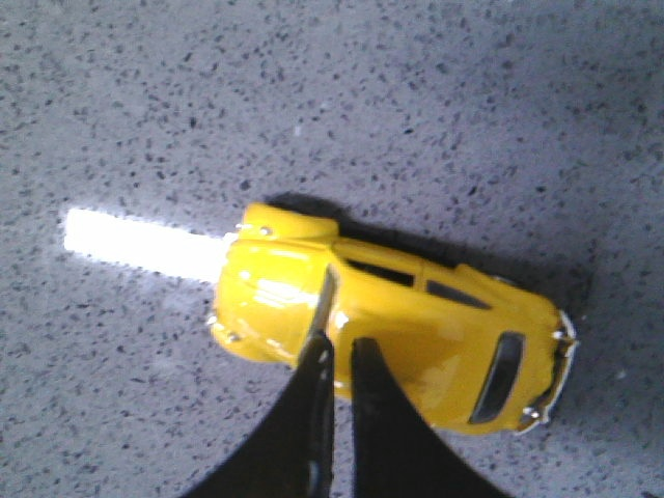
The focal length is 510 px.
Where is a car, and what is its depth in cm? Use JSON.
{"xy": [478, 348], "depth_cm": 13.1}
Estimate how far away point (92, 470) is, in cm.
18.9
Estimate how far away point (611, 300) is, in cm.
16.0
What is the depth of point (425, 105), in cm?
16.2
